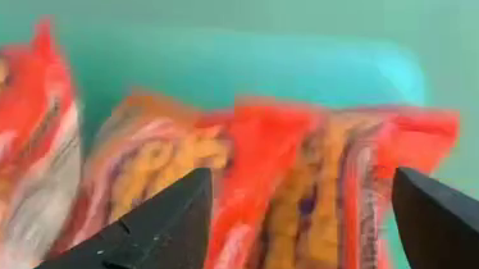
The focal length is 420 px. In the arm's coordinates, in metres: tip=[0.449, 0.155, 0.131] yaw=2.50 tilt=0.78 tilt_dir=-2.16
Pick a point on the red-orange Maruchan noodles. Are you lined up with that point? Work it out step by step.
Red-orange Maruchan noodles: pixel (288, 213)
Where the gripper would land if it went straight down: (309, 232)
Gap right in the picture ≈ -0.008 m
Gap up in the picture ≈ 0.009 m
Picture right, in the arm's axes = (cos(yaw), sin(yaw)) = (cos(2.50), sin(2.50)) = (-0.801, 0.598)
Picture up, in the arm's axes = (-sin(yaw), cos(yaw)) = (-0.598, -0.801)
Move = gap right * picture right + gap up * picture up = -0.008 * (-0.801, 0.598) + 0.009 * (-0.598, -0.801) = (0.001, -0.012) m
Goal = tip + move = (0.449, 0.155) + (0.001, -0.012) = (0.450, 0.143) m
Distance to move = sqrt(0.001^2 + (-0.012)^2) = 0.012 m
Lined up (within 0.02 m)? 0.012 < 0.02, so yes
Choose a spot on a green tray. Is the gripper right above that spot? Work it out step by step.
Green tray: pixel (251, 64)
Where the gripper would land if it went straight down: (309, 232)
Gap right in the picture ≈ -0.026 m
Gap up in the picture ≈ 0.083 m
Picture right, in the arm's axes = (cos(yaw), sin(yaw)) = (cos(2.50), sin(2.50)) = (-0.801, 0.598)
Picture up, in the arm's axes = (-sin(yaw), cos(yaw)) = (-0.598, -0.801)
Move = gap right * picture right + gap up * picture up = -0.026 * (-0.801, 0.598) + 0.083 * (-0.598, -0.801) = (-0.029, -0.082) m
Goal = tip + move = (0.449, 0.155) + (-0.029, -0.082) = (0.420, 0.073) m
Distance to move = sqrt((-0.029)^2 + (-0.082)^2) = 0.087 m
Lined up (within 0.02 m)? 0.087 >= 0.02, so no
